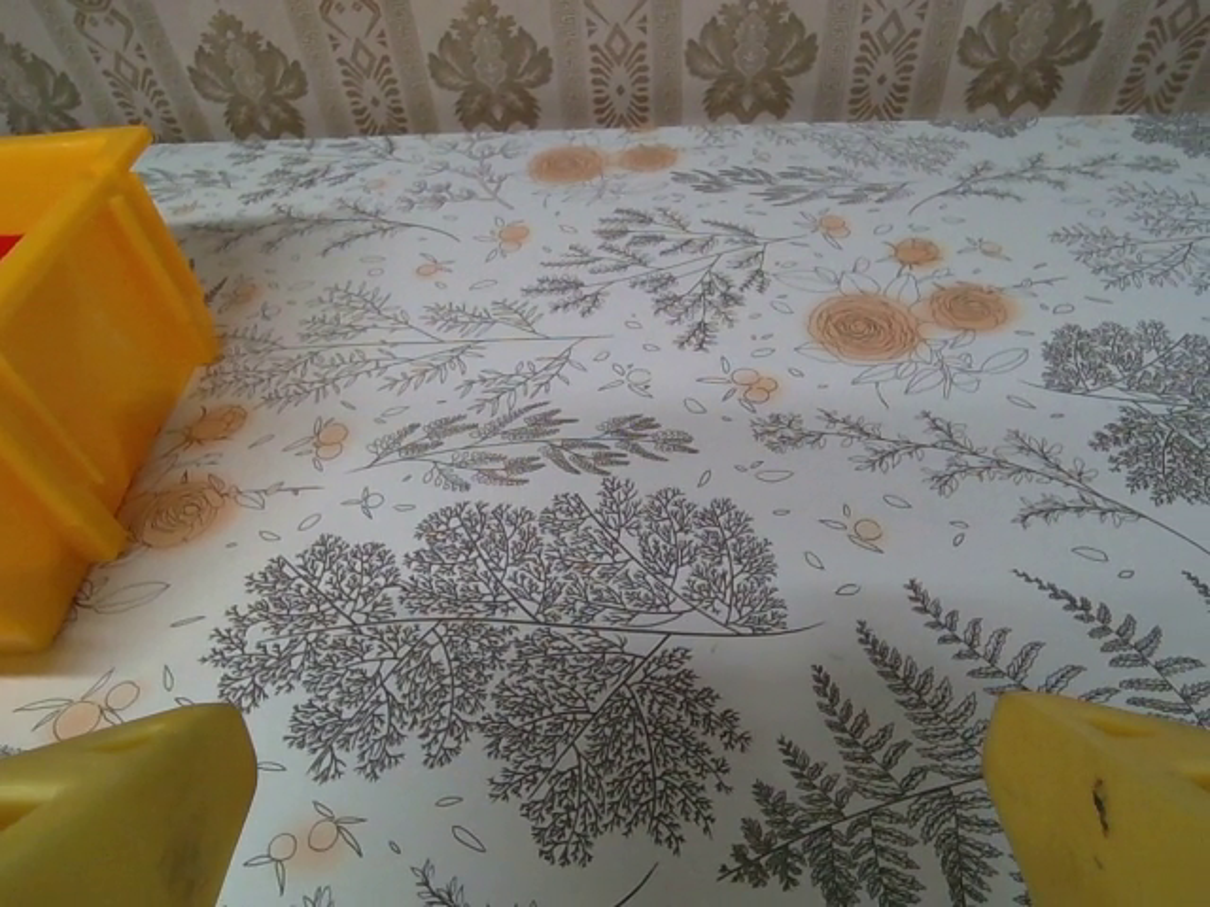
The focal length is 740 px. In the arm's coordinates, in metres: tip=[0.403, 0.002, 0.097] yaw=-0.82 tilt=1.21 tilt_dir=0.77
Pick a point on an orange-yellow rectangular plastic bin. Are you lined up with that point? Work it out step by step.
Orange-yellow rectangular plastic bin: at (106, 331)
Going straight down, the gripper lands at: (645, 901)
Gap right in the image: about -0.158 m
Gap up in the image: about 0.147 m
Image right, in the arm's axes = (cos(yaw), sin(yaw)) = (cos(-0.82), sin(-0.82)) = (0.682, -0.731)
Image up, in the arm's axes = (-sin(yaw), cos(yaw)) = (0.731, 0.682)
Move = gap right * image right + gap up * image up = -0.158 * (0.682, -0.731) + 0.147 * (0.731, 0.682) = (0.000, 0.216) m
New position = tip + move = (0.403, 0.002) + (0.000, 0.216) = (0.403, 0.218) m
Length of the move = sqrt(0.000^2 + 0.216^2) = 0.216 m
Lined up (within 0.02 m)? 0.216 >= 0.02, so no
